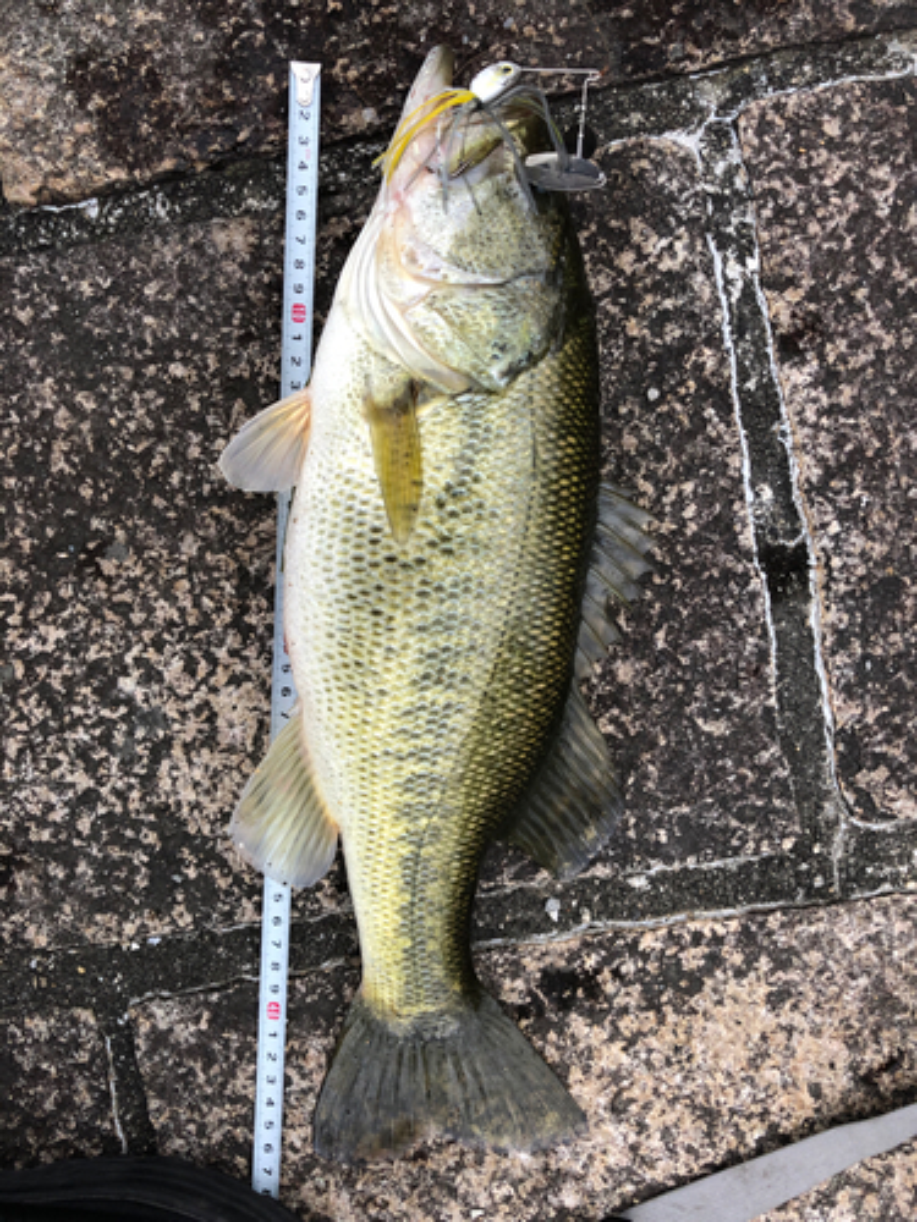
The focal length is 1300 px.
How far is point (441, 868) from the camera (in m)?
0.552
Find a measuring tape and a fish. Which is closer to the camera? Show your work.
Measuring tape: pixel (282, 670), depth ≈ 61.2 cm
Fish: pixel (446, 614), depth ≈ 51.8 cm
Depths: 51.8 < 61.2
Answer: fish
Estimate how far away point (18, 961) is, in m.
0.627
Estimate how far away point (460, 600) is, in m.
0.517
